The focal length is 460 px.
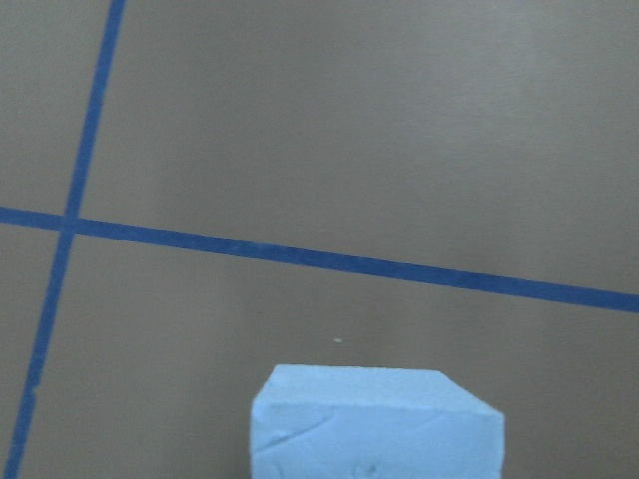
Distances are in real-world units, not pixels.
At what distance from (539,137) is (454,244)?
0.08 metres

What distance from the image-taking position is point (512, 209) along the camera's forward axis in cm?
26.7

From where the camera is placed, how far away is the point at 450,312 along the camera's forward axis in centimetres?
26.4

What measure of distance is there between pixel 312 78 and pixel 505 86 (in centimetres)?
11.6

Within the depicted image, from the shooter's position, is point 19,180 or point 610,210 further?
point 19,180

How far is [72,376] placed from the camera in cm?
27.8

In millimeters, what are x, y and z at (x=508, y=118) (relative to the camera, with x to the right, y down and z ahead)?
(112, -71, 272)

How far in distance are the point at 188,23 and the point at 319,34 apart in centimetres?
8.6

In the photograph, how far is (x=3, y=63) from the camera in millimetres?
303

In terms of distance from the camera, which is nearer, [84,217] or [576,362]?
[576,362]

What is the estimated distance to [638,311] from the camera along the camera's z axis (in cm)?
25.6

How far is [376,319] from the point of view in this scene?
0.876 ft

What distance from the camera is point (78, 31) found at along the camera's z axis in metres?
0.30

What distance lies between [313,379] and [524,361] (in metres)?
0.17

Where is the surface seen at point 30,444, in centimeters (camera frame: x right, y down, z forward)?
(-17.4, 12.5, 27.6)

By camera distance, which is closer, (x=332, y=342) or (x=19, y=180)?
(x=332, y=342)

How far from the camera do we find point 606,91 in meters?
0.27

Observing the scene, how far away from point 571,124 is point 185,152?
0.761 feet

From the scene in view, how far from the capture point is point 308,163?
0.28 meters

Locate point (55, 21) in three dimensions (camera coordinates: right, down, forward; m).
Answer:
(-0.175, -0.143, 0.303)

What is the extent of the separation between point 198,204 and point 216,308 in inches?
2.55
